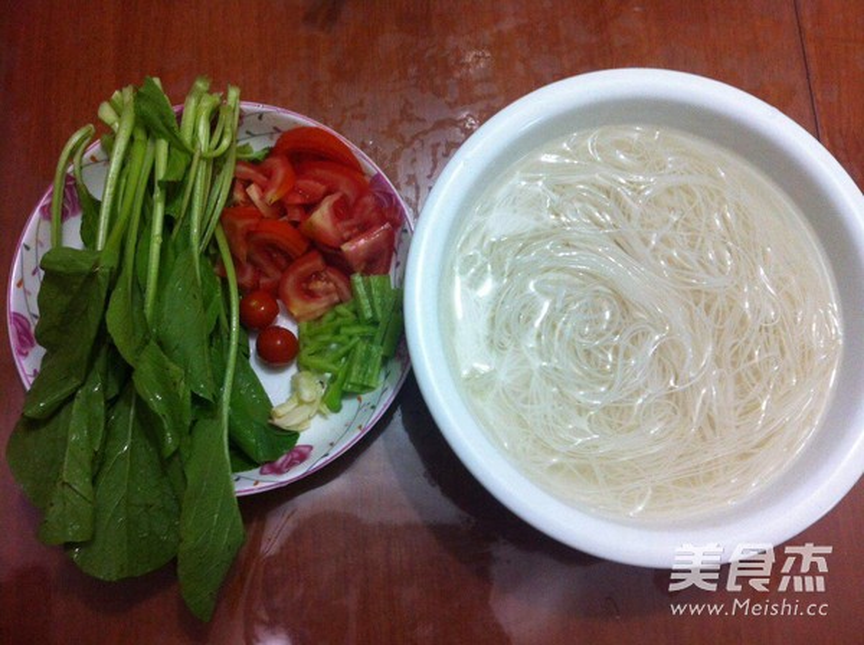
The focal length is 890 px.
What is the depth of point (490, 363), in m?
0.470
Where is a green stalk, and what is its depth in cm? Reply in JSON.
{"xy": [234, 324], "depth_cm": 51.1}
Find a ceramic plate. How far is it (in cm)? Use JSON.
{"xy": [275, 382], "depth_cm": 55.3}
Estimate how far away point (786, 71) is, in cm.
58.7
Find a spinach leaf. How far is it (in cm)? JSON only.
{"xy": [208, 519], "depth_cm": 46.9}
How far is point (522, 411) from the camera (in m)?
0.466
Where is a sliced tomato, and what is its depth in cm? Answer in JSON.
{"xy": [317, 146], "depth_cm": 53.0}
